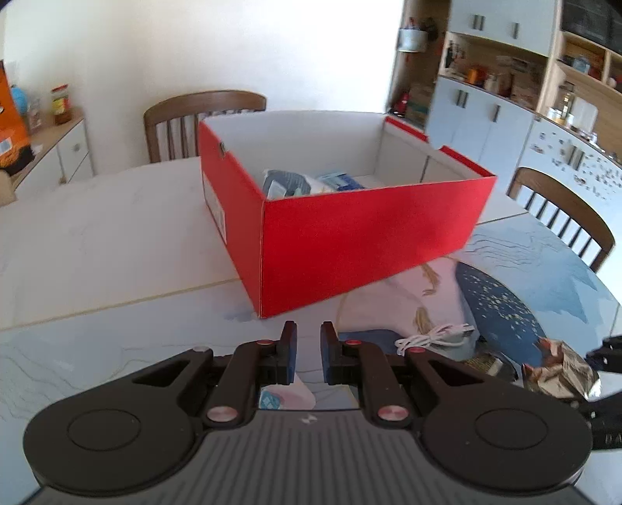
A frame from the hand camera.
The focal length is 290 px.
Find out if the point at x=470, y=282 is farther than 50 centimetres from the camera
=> no
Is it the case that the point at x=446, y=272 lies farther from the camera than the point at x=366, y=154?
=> no
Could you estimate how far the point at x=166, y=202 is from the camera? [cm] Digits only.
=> 34.7
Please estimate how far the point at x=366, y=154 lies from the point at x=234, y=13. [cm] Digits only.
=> 83.6
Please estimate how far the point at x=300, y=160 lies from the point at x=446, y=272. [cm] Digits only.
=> 24.0
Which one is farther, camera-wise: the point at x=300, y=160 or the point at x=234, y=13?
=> point at x=234, y=13
